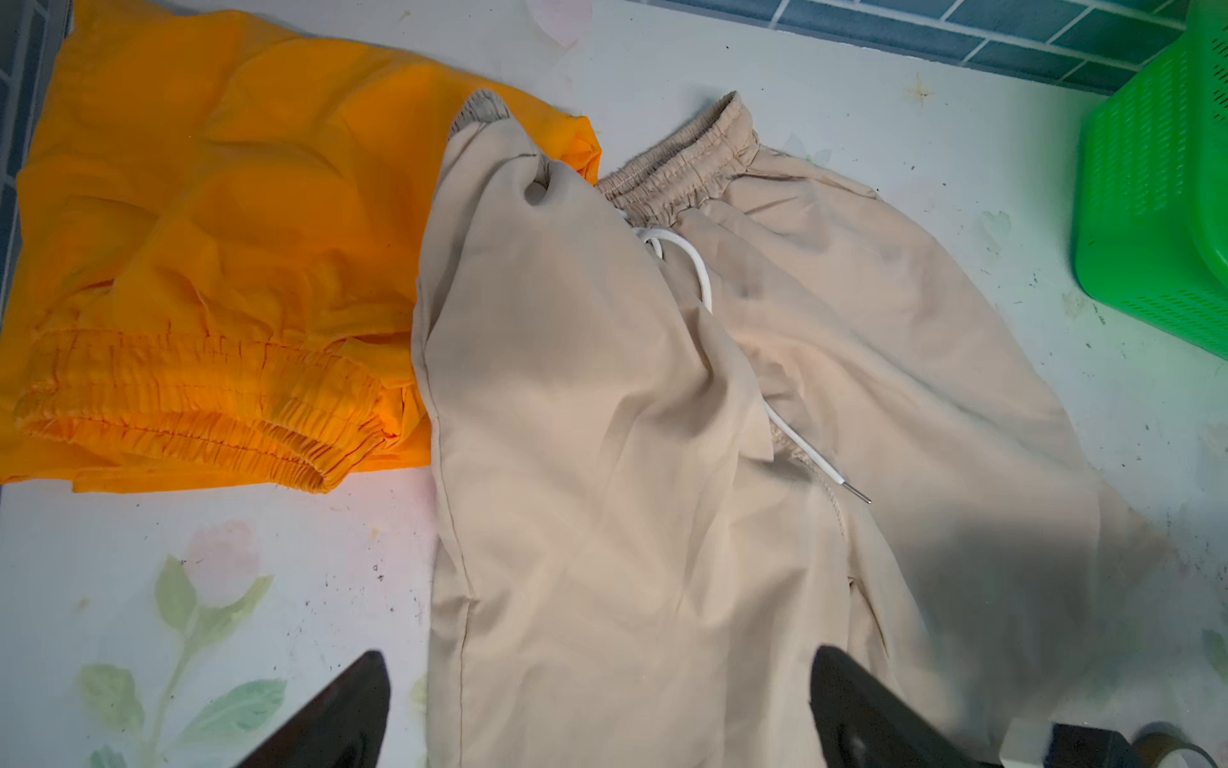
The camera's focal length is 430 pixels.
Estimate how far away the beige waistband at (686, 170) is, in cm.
33.6
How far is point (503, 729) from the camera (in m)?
0.273
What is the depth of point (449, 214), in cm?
21.2
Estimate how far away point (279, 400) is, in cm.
22.3
